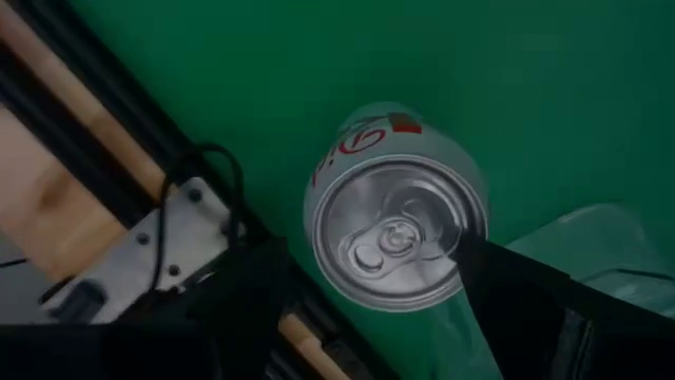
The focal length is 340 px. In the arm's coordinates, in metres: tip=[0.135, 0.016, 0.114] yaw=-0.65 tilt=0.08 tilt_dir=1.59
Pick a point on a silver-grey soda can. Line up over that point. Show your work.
Silver-grey soda can: at (396, 232)
Where the gripper would land: (371, 251)
Offset right in the picture ~ 0.007 m
Offset up in the picture ~ 0.007 m
Picture right, in the arm's axes = (cos(yaw), sin(yaw)) = (cos(-0.65), sin(-0.65)) = (0.796, -0.605)
Picture up, in the arm's axes = (-sin(yaw), cos(yaw)) = (0.605, 0.796)
Move = offset right * picture right + offset up * picture up = 0.007 * (0.796, -0.605) + 0.007 * (0.605, 0.796) = (0.010, 0.001) m
New position = tip + move = (0.135, 0.016) + (0.010, 0.001) = (0.145, 0.017) m
Distance to move = sqrt(0.010**2 + 0.001**2) = 0.010 m
Lined up before moving (within 0.02 m)? 0.010 < 0.02, so yes
